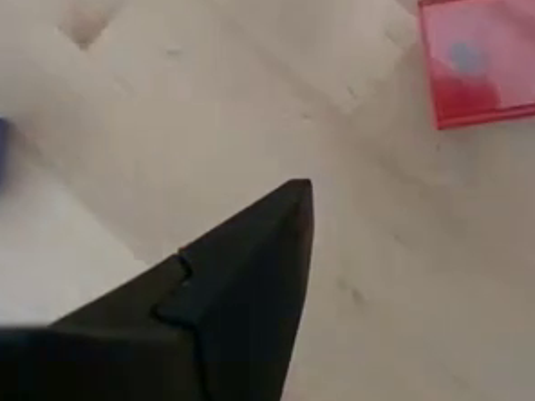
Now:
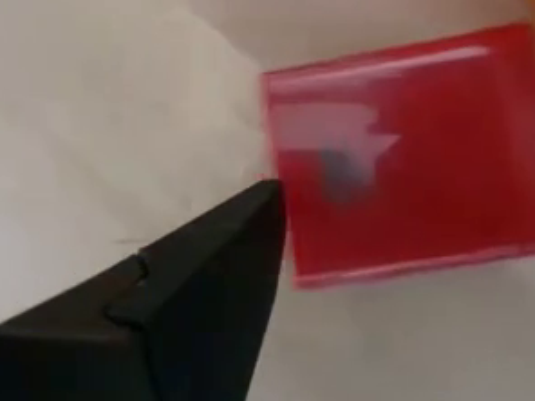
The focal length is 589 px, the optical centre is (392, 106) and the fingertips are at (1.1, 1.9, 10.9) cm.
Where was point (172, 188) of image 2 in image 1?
[341, 80]
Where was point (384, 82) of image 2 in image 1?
[491, 7]
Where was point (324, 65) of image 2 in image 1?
out of view
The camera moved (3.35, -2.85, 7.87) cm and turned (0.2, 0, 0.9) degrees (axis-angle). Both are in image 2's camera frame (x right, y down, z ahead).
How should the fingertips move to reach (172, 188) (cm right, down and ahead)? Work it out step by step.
Same point in image 1: (341, 80)
Lens distortion: small
Corrected for the turn = (341, 80) rotated by (-0.2, 0, -0.9) degrees = (341, 83)
Parallax in x = 341 - 172 = 169 px
Pixels from centre = 341 - 392 = -51 px
Depth = (focal length * move right - pixels from centre * move ahead) / parallax = (589 * 3.35 - (-51) * 7.87) / 169 = (1973.15 - (-401.37)) / 169 = 2374.52 / 169 = 14.1 cm
Right of the camera = (x - centre x) * depth / focal length = (172 - 392) * 14.1 / 589 = -5.3 cm
Down from the camera = (y - centre y) * depth / focal length = (188 - 106) * 14.1 / 589 = 2.0 cm
Offset = (right, down, depth) - fingertips = (-5.3, 2.0, 14.1) - (1.1, 1.9, 10.9) = (-6.4, 0.1, 3.2) cm
If I closed now, would that point be between the fingertips? no
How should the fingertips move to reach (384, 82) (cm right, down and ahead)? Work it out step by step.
Same point in image 1: (491, 7)
Lens distortion: small
Corrected for the turn = (491, 7) rotated by (-0.2, 0, -0.9) degrees = (489, 8)
Parallax in x = 489 - 384 = 105 px
Pixels from centre = 489 - 392 = 97 px
Depth = (focal length * move right - pixels from centre * move ahead) / parallax = (589 * 3.35 - 97 * 7.87) / 105 = (1973.15 - 763.39) / 105 = 1209.76 / 105 = 11.5 cm
Right of the camera = (x - centre x) * depth / focal length = (384 - 392) * 11.5 / 589 = -0.2 cm
Down from the camera = (y - centre y) * depth / focal length = (82 - 106) * 11.5 / 589 = -0.5 cm
Offset = (right, down, depth) - fingertips = (-0.2, -0.5, 11.5) - (1.1, 1.9, 10.9) = (-1.3, -2.4, 0.6) cm
If I closed now, would that point be between the fingertips? no
